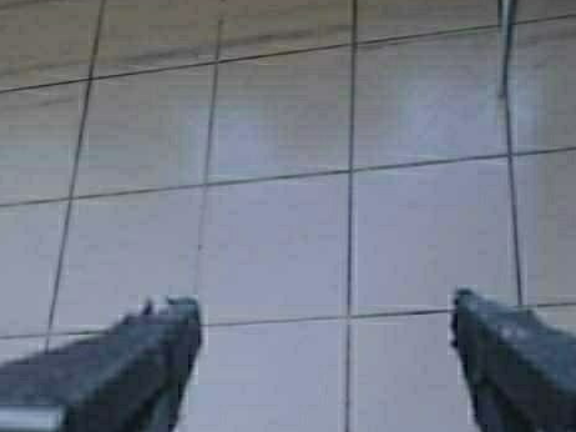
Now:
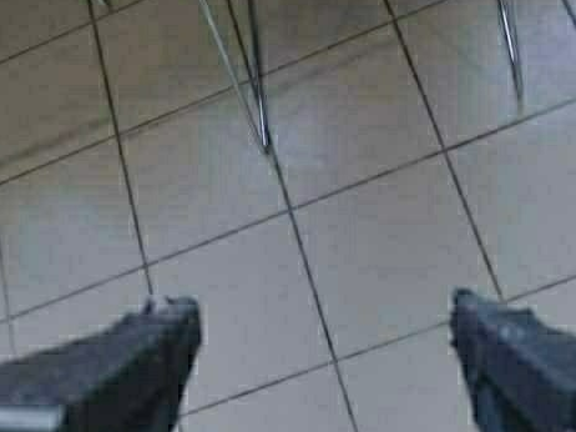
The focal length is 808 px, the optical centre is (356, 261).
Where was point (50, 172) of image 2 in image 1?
[279, 62]
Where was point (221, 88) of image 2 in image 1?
[468, 25]
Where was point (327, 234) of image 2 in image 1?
[542, 187]
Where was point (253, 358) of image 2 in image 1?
[441, 285]
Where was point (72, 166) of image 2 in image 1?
[303, 62]
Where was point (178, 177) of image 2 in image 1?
[405, 98]
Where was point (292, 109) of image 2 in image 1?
[537, 61]
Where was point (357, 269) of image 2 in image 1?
[566, 227]
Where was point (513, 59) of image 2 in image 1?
out of view
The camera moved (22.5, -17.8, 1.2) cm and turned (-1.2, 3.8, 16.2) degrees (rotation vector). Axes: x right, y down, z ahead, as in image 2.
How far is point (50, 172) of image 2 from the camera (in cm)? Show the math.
Same point in image 1: (279, 62)
Lens distortion: small
With the camera's turn undone = (279, 62) rotated by (1.2, -3.8, -16.2) degrees = (169, 79)
Shift in x = 169 - 50 = 119 px
Pixels from centre = 169 - 356 = -187 px
Depth = (focal length * move right - pixels from centre * move ahead) / shift = (808 * 22.5 - (-187) * 1.2) / 119 = (18180 - (-224.4)) / 119 = 18404.4 / 119 = 154.7 cm
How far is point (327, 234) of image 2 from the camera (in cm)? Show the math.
Same point in image 1: (542, 187)
Lens distortion: small
With the camera's turn undone = (542, 187) rotated by (1.2, -3.8, -16.2) degrees = (457, 130)
Shift in x = 457 - 327 = 130 px
Pixels from centre = 457 - 356 = 101 px
Depth = (focal length * move right - pixels from centre * move ahead) / shift = (808 * 22.5 - 101 * 1.2) / 130 = (18180 - 121.2) / 130 = 18058.8 / 130 = 138.9 cm
